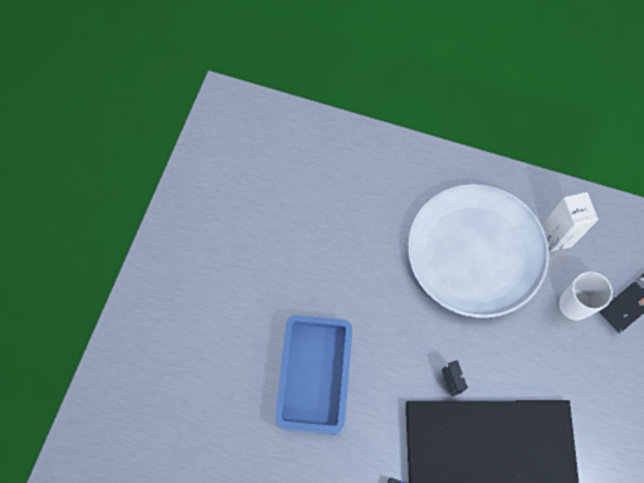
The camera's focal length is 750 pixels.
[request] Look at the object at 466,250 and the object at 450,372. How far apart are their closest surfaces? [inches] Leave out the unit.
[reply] 2.7
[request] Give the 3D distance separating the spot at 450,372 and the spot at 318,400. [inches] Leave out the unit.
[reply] 7.0
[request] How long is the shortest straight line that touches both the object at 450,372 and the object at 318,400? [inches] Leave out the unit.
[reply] 4.9
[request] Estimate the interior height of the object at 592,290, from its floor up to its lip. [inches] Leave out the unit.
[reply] 2.7
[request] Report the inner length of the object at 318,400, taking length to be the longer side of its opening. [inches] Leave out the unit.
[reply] 5.2
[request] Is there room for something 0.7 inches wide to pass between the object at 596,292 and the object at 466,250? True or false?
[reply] true
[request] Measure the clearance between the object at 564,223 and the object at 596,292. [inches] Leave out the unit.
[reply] 2.2
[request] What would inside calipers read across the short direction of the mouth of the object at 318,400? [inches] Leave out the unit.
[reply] 2.9
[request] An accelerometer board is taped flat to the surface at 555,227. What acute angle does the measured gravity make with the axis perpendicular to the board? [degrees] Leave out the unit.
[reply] 90
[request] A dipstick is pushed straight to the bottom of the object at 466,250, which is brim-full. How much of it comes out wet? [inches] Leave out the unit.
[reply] 0.8
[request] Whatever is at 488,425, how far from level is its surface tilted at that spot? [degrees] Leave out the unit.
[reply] 0
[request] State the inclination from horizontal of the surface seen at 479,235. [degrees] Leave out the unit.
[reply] 0
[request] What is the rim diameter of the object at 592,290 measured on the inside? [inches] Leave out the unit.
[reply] 1.9
